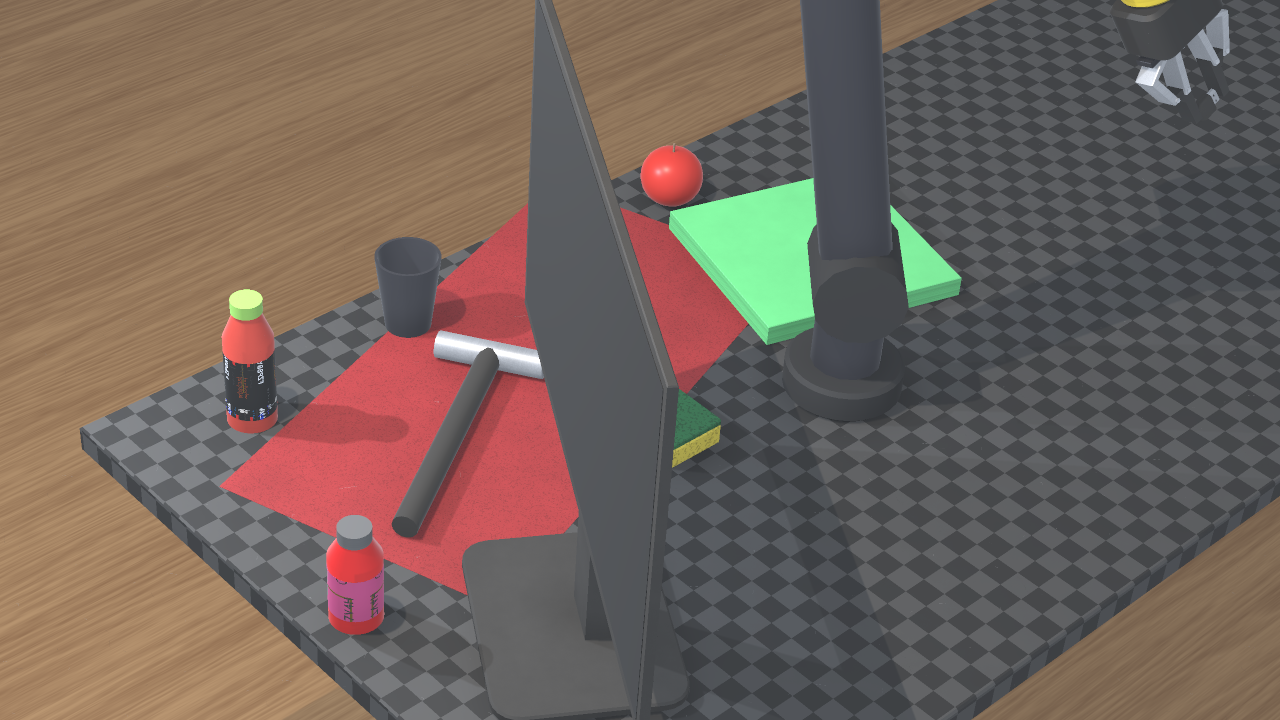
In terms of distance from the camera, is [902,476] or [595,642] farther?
[902,476]

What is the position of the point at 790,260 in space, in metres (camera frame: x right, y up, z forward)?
(0.157, 0.103, 2.450)

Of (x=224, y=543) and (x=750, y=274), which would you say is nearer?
(x=224, y=543)

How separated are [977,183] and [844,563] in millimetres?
659

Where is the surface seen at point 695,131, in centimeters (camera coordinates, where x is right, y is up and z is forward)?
(9.1, 37.3, 384.5)

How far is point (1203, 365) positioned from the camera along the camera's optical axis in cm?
238.9

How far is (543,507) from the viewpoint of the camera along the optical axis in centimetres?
216.1

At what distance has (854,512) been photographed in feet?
7.155

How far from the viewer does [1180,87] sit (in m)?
2.091

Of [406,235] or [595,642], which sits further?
[406,235]

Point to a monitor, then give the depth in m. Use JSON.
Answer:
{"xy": [602, 442], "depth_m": 1.794}

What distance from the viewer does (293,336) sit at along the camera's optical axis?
2.339 metres

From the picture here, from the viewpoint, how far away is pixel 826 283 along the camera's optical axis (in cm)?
219.0

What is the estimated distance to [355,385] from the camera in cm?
228.4

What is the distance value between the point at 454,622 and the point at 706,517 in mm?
268

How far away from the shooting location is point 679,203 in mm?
2537

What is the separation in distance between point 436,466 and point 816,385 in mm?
380

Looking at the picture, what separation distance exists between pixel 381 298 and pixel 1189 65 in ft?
3.620
